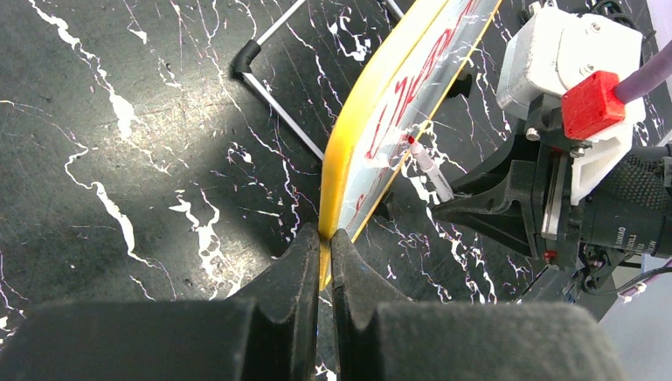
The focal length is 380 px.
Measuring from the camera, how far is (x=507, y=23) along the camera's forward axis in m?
0.415

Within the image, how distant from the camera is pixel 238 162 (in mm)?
273

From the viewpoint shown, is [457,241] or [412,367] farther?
[457,241]

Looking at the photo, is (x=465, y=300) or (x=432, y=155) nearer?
(x=432, y=155)

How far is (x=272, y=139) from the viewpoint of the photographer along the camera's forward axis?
0.938 ft

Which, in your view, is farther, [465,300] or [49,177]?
[465,300]

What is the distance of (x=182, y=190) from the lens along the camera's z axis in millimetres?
255

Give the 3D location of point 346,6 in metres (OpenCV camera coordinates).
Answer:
(0.009, -0.155, 0.316)

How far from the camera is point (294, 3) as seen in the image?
29.3cm

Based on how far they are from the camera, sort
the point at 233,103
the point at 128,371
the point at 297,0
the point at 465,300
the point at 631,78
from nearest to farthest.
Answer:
1. the point at 128,371
2. the point at 631,78
3. the point at 233,103
4. the point at 297,0
5. the point at 465,300

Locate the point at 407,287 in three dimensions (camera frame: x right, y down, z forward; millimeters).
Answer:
(66, 90, 350)

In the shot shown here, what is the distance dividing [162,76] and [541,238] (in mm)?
262

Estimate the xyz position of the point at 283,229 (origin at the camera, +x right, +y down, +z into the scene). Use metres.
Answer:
(-0.040, 0.030, 0.291)

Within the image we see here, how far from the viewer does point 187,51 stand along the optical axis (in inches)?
10.06

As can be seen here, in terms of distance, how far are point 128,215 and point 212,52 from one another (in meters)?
0.125

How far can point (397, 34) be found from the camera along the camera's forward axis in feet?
0.265

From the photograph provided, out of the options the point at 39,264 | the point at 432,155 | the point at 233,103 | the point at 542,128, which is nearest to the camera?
the point at 542,128

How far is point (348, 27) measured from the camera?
1.040ft

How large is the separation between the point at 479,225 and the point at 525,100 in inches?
5.53

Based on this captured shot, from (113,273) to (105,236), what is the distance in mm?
24

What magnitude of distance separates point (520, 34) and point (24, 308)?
0.298 metres

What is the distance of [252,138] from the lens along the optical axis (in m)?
0.279

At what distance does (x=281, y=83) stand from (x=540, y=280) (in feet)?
1.239
